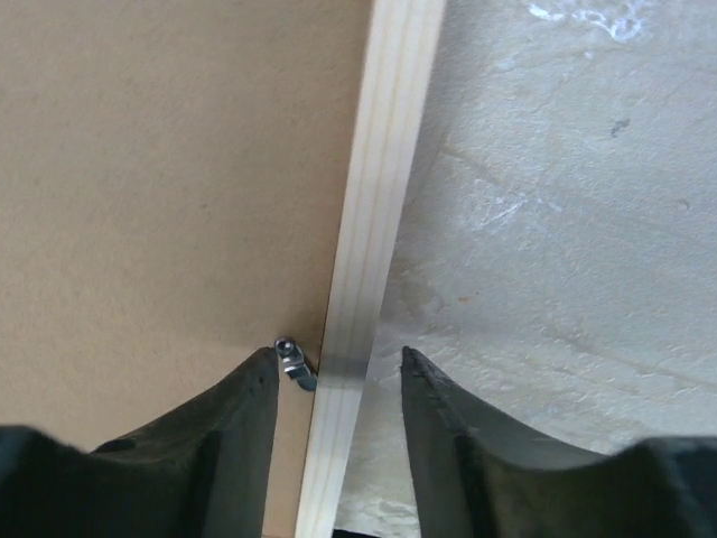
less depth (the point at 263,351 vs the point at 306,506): the point at 263,351
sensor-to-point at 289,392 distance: 17 centimetres
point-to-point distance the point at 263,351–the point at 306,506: 10 centimetres
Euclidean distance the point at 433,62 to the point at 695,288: 11 centimetres
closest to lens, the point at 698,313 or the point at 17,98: the point at 17,98
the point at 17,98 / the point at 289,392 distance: 12 centimetres
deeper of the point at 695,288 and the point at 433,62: the point at 695,288
